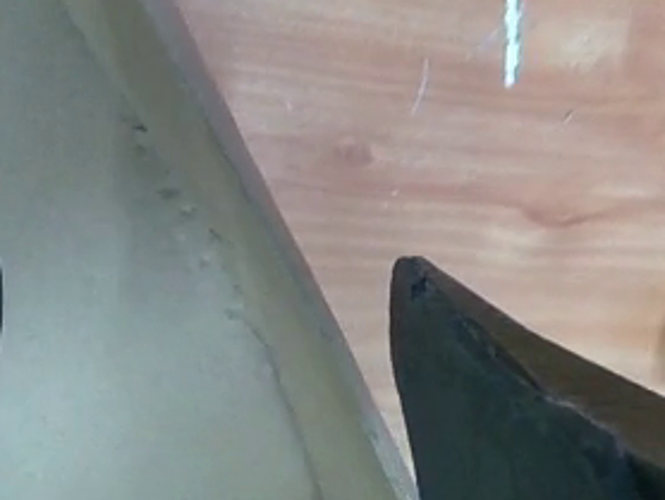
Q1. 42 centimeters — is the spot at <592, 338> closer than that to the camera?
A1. Yes.

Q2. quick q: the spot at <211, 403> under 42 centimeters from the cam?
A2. Yes.

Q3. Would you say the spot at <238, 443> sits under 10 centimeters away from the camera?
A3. No.

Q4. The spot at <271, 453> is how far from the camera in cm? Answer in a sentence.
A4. I'd say 24.0 centimeters.

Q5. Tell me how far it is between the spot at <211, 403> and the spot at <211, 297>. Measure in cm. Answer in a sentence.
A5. I'd say 2.8 centimeters.

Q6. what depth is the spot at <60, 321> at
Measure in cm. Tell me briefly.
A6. 20.2 centimeters or so.

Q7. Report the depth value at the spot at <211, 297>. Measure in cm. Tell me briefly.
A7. Roughly 21.6 centimeters.

